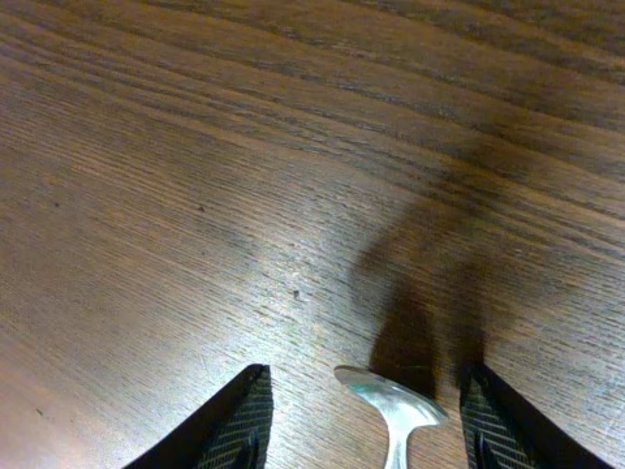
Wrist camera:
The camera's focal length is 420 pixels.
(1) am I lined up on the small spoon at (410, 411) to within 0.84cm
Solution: no
